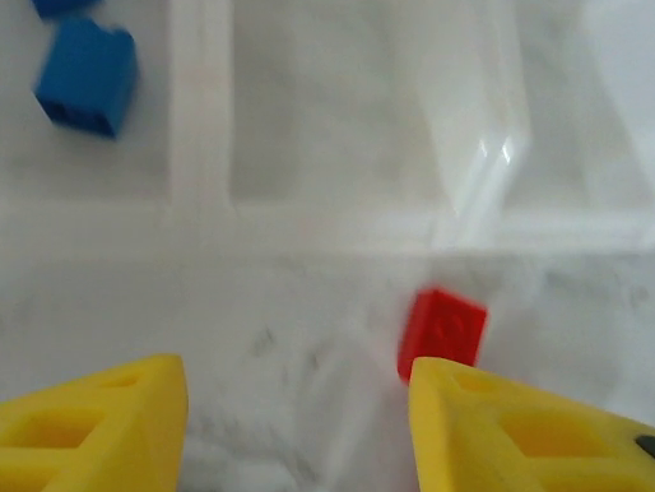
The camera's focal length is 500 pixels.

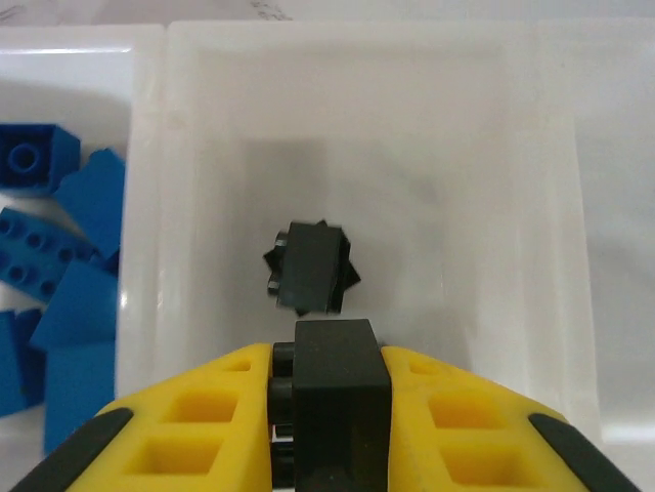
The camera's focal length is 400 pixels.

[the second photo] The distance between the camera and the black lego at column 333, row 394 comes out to 7.5 centimeters.
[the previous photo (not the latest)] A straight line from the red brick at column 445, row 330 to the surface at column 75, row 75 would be 20.3 centimeters long.
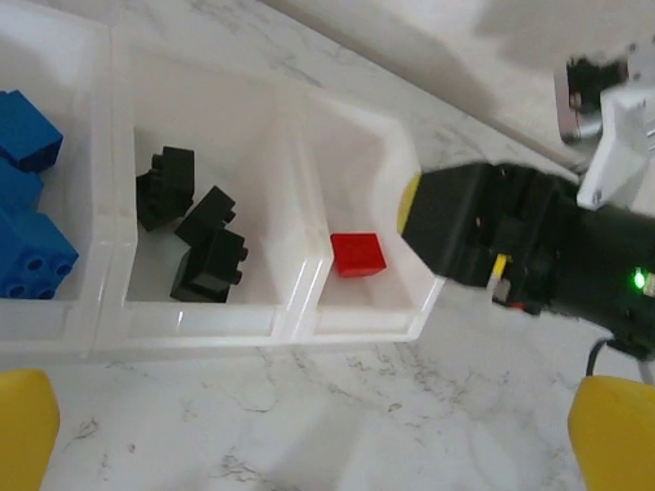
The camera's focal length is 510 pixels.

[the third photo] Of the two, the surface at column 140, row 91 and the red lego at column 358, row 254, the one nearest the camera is the surface at column 140, row 91.
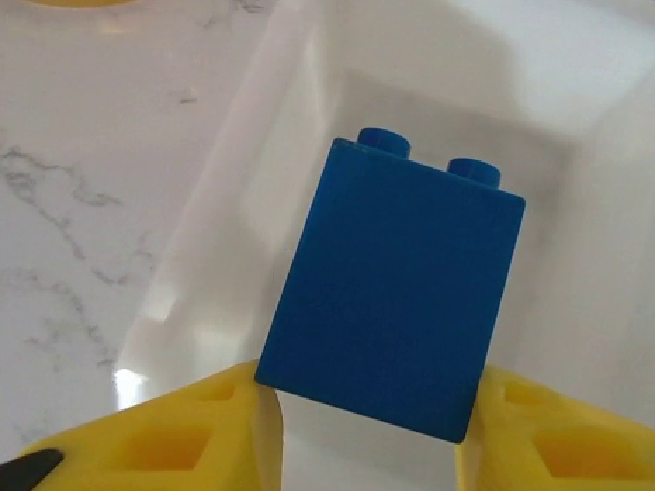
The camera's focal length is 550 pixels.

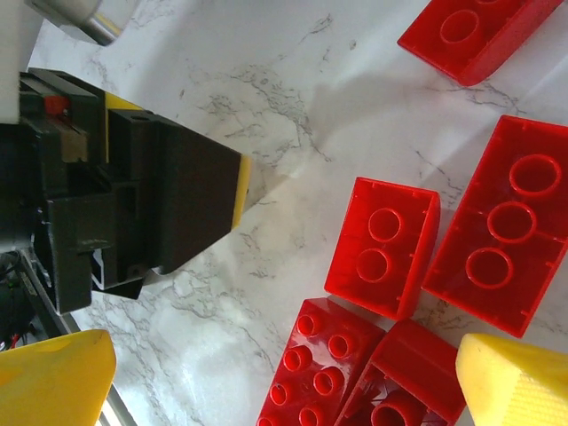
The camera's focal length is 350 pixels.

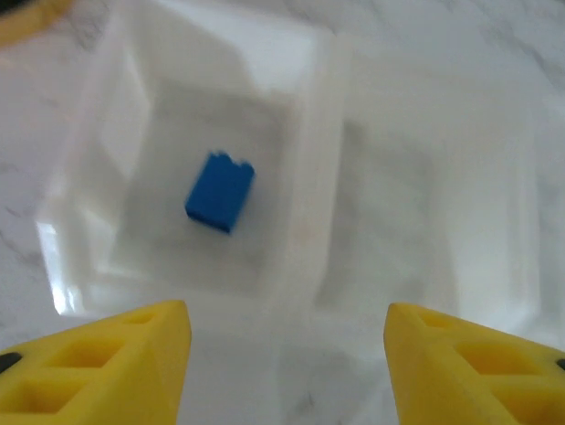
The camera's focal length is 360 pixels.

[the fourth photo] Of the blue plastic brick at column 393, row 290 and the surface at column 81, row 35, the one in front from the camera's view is the blue plastic brick at column 393, row 290.
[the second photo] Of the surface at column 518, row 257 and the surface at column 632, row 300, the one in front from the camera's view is the surface at column 518, row 257.
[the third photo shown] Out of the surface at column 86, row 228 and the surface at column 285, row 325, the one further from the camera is the surface at column 285, row 325.
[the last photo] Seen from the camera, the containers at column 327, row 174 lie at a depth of 18.6 centimeters.
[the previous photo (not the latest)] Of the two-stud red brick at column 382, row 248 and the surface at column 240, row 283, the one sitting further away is the surface at column 240, row 283.
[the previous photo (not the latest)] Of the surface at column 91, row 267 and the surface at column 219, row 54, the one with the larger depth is the surface at column 219, row 54.
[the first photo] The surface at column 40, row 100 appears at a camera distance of 20.1 centimeters.
